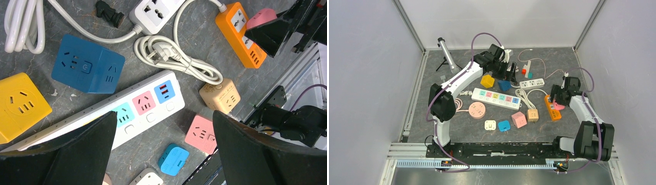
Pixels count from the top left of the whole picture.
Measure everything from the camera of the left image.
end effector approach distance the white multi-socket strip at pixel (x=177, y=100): 10.9 centimeters
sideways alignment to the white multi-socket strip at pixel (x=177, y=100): 2.4 centimeters to the right
